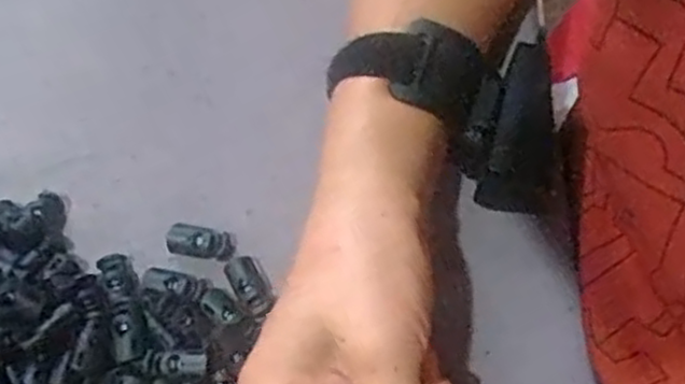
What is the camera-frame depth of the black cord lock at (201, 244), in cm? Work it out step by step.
Edge pixels: (165, 237), (236, 248)
Physical size across the view ≈ 3.3 cm
Apparent size = √((236 - 165)² + (248 - 237)²) = 72 px
Focal length ≈ 770 px
Distance = focal length × physical size / apparent size = 770 × 3.3 / 72 = 35.3 cm
